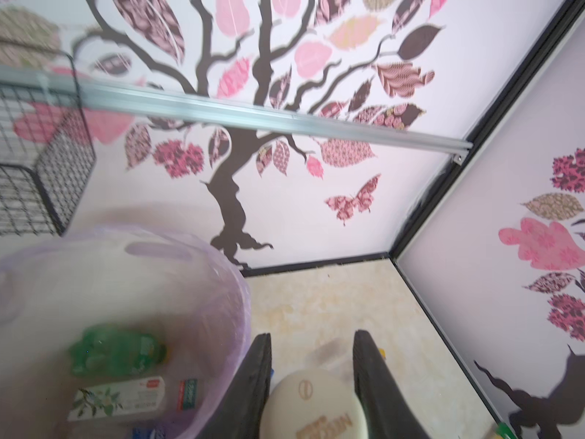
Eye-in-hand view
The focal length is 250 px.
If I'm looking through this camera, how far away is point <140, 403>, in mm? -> About 402 mm from the camera.
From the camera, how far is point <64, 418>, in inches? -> Around 15.2 in.
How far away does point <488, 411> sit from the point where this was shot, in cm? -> About 58.2 cm.
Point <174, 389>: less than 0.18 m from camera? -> no
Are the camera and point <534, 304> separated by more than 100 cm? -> no
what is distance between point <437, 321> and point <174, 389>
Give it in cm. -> 75.4 cm or so.
